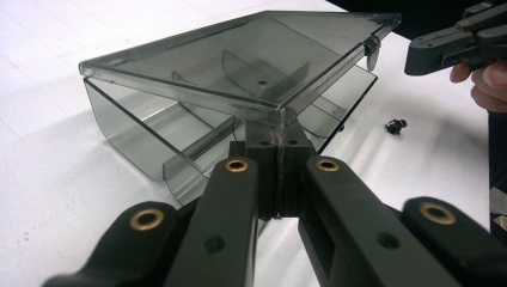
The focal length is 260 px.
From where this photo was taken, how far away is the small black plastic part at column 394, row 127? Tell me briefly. The depth is 0.246 meters.
